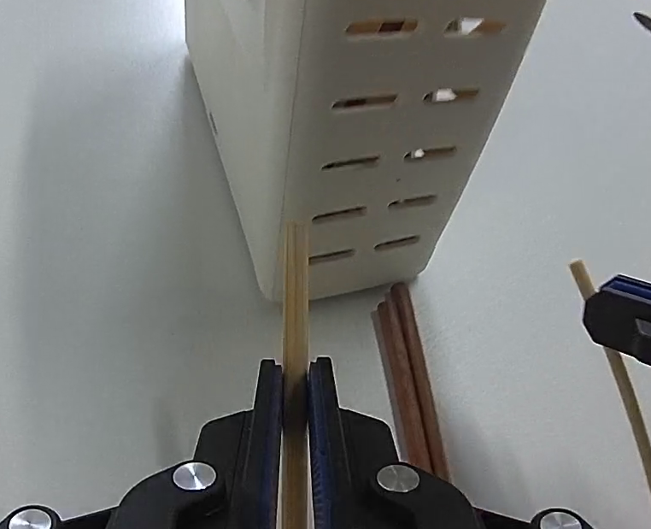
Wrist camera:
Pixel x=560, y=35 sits 40 centimeters from the camera.
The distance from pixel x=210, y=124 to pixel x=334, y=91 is 15 centimeters.
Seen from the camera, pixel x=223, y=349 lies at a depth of 21 centimeters.
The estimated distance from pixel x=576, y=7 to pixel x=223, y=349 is 49 centimeters.
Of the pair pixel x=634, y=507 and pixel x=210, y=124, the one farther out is pixel x=210, y=124.
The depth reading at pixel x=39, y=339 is 19 centimeters.
